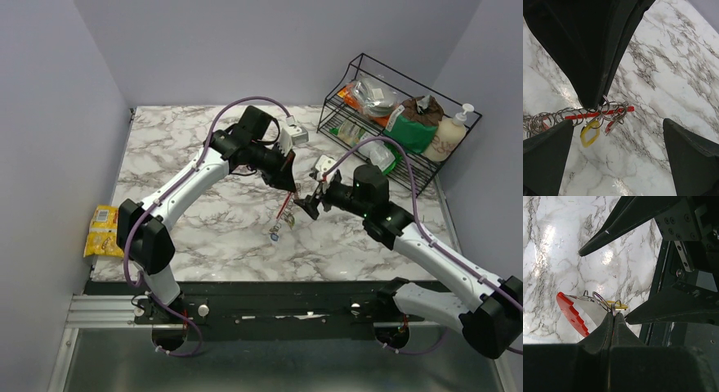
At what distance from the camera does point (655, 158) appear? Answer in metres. The camera is 0.352 m from point (655, 158).
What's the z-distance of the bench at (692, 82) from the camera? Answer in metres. Looks like 0.450 m.
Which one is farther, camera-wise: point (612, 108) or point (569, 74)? Point (612, 108), it's more distant.
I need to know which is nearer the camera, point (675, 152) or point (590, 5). Point (590, 5), by the look of it.
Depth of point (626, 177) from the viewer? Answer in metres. Roughly 0.327 m from the viewpoint.
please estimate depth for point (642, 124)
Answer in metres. It's about 0.377 m away.
